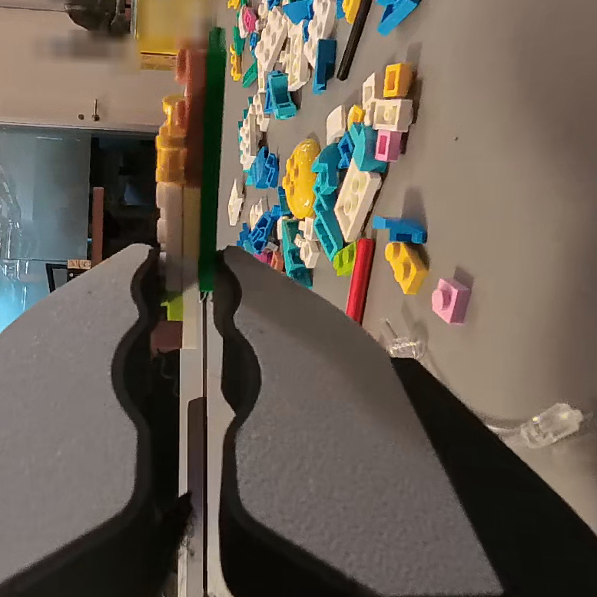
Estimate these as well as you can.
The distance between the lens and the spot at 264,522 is 2.8 inches.
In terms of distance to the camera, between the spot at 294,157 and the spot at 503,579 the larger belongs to the spot at 294,157.
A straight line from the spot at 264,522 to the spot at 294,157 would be 7.6 inches long.
